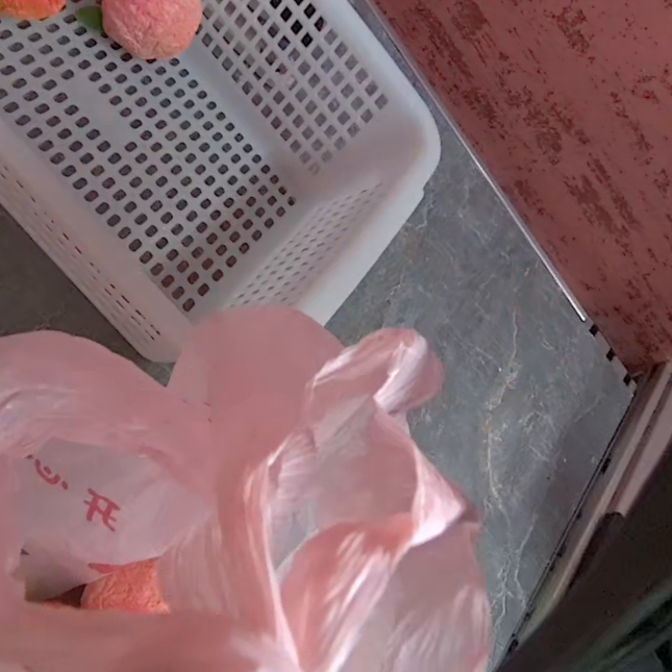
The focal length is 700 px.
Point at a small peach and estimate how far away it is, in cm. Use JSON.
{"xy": [153, 4], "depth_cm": 44.0}
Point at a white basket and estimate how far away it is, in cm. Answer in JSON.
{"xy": [216, 178], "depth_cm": 49.0}
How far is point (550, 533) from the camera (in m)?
0.559
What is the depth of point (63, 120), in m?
0.440
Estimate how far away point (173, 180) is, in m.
0.470
